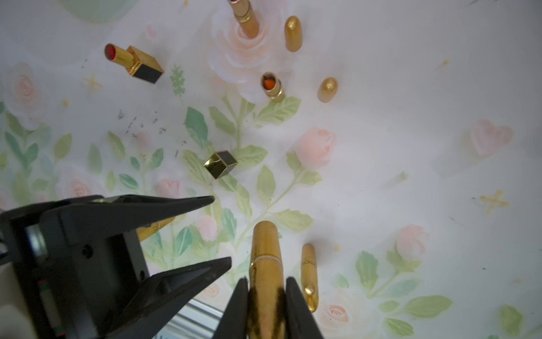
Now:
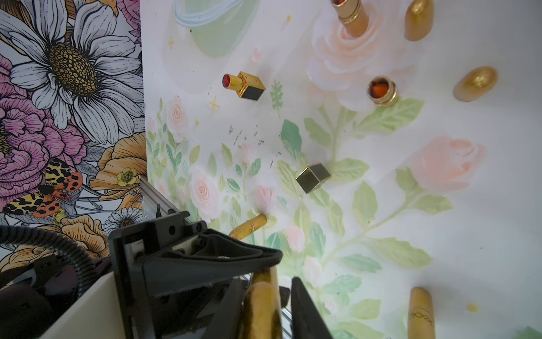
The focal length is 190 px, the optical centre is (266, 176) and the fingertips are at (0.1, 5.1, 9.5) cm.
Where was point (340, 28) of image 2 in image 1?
[237, 26]
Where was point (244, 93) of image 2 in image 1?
[137, 71]
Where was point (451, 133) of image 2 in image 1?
[318, 124]
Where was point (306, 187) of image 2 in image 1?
[215, 172]
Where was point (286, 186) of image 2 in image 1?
[194, 176]
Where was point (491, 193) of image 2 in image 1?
[341, 166]
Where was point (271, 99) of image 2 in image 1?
[172, 84]
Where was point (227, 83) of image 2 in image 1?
[111, 55]
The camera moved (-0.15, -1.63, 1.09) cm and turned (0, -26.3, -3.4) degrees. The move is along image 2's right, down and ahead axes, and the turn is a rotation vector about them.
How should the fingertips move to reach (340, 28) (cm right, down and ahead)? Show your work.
Match in image 1: (237, 26)
Lens distortion: small
Corrected for the turn = (237, 26) rotated by (0, 26.3, 3.4) degrees = (336, 20)
Disparity in y = 20 - 28 = -8 px, too small to triangulate
Estimated depth ~ 20.6 cm
Right of the camera ~ 8.1 cm
Down from the camera ~ -15.1 cm
From the fingertips = (right, down, depth) - fingertips = (8.1, -15.1, 20.6) - (0.1, 5.1, 9.5) = (8.0, -20.2, 11.1) cm
If I closed now, would that point be between the fingertips? no
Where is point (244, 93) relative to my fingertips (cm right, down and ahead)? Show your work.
Match in image 1: (137, 71)
Lens distortion: small
Corrected for the turn = (137, 71) rotated by (0, 26.3, 3.4) degrees = (245, 84)
Disparity in y = 84 - 93 = -9 px, too small to triangulate
Estimated depth ~ 26.3 cm
Right of the camera ~ -3.0 cm
Down from the camera ~ -10.8 cm
From the fingertips = (right, down, depth) - fingertips = (-3.0, -10.8, 26.3) - (0.1, 5.1, 9.5) = (-3.1, -15.9, 16.8) cm
If I closed now, would that point be between the fingertips? no
